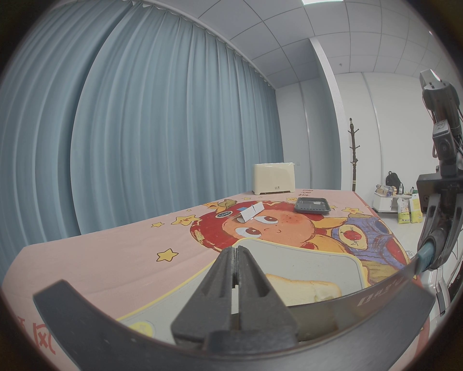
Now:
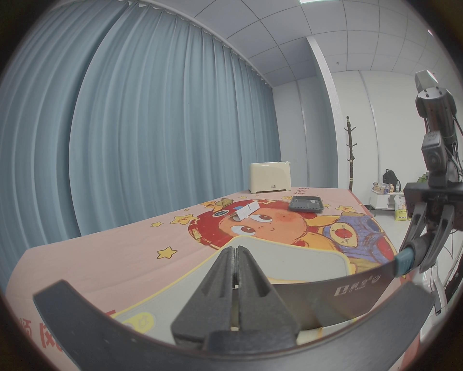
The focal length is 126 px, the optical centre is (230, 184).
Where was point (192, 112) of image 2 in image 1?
[195, 112]
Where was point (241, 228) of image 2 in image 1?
[246, 230]
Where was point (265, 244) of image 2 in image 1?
[273, 247]
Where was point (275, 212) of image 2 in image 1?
[280, 213]
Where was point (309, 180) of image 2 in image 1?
[312, 182]
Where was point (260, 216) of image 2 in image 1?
[265, 217]
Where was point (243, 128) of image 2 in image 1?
[246, 130]
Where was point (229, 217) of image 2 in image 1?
[233, 219]
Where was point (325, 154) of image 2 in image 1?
[328, 156]
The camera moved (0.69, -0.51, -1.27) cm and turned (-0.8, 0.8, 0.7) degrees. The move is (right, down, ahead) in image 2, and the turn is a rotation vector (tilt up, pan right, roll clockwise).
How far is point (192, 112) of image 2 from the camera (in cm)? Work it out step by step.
Match in image 1: (195, 112)
Lens distortion: too large to triangulate
Estimated depth ~ 102.5 cm
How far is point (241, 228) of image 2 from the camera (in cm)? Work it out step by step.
Match in image 1: (246, 230)
Lens distortion: small
With the camera's turn undone = (246, 230) rotated by (0.8, -0.8, -0.7) degrees = (245, 228)
Shift in x = 245 - 241 = 4 px, too small to triangulate
Estimated depth ~ 28.2 cm
